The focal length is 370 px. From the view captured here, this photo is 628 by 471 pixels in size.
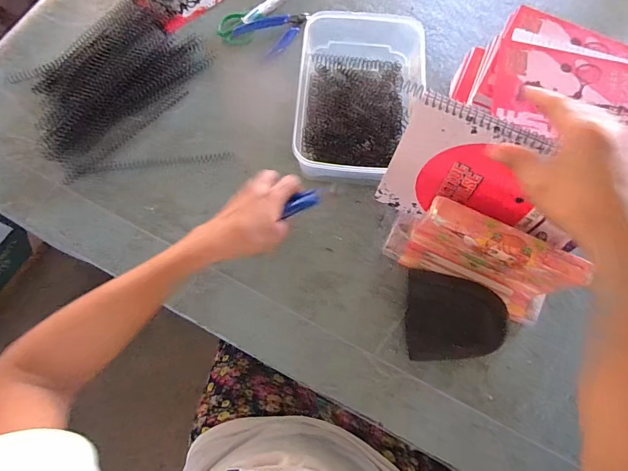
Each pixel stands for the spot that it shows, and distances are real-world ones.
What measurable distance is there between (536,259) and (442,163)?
12.4 cm

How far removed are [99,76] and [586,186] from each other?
0.59 metres

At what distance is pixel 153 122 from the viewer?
0.52 metres

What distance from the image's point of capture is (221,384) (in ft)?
1.84

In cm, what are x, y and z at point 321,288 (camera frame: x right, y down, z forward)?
(0.8, 6.5, 45.8)

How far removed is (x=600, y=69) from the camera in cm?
43.5

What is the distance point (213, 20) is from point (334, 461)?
0.66 m

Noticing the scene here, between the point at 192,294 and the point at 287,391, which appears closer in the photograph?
the point at 192,294

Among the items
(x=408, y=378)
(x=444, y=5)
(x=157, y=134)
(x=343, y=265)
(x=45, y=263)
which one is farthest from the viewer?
(x=45, y=263)

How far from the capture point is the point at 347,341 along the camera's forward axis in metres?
0.44

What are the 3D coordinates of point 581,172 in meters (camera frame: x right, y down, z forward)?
(0.174, -0.041, 0.258)

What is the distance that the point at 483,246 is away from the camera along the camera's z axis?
37.1 centimetres

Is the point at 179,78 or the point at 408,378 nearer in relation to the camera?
the point at 408,378

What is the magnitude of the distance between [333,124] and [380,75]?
0.13 metres

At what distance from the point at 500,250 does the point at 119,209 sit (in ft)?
1.47

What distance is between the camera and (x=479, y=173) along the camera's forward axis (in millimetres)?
370

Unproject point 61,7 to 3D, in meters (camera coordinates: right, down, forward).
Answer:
(-0.415, -0.374, 0.592)

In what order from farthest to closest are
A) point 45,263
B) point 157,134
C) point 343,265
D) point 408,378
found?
1. point 45,263
2. point 157,134
3. point 343,265
4. point 408,378

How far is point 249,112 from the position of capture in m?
0.54

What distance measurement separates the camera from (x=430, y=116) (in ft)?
1.15

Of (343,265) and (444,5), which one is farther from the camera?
(444,5)

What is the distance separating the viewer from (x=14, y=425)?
269 mm

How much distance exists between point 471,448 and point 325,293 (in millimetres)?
228
